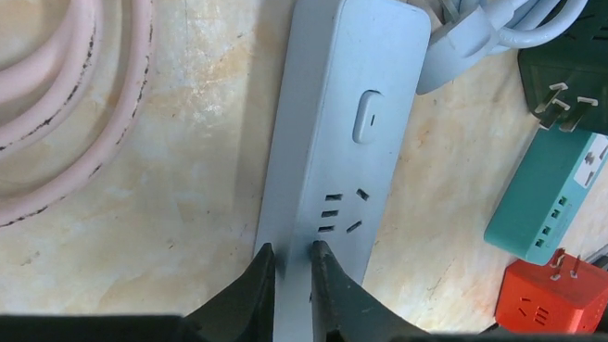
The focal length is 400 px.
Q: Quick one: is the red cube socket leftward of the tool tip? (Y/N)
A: N.
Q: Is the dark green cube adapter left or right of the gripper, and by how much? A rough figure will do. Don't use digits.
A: Fifteen centimetres right.
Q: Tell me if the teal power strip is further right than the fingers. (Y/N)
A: Y.
